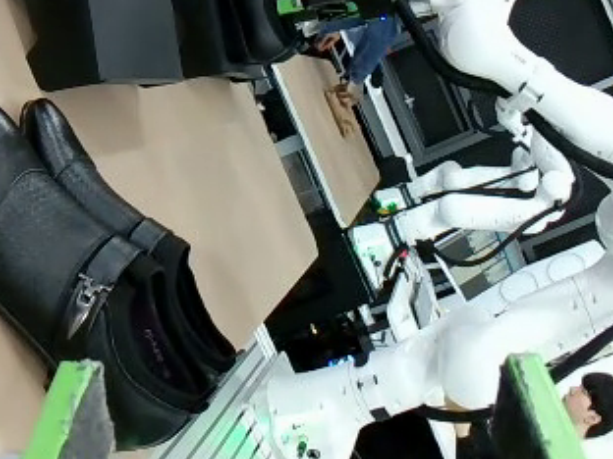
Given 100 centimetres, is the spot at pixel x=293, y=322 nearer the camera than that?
no
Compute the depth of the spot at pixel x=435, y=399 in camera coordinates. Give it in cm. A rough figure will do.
Roughly 109 centimetres from the viewpoint.
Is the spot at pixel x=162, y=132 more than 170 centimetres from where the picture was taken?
no
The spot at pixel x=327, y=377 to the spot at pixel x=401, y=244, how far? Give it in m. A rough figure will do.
I get 1.26 metres.
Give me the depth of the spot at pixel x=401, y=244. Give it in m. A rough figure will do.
It's about 2.35 metres away.
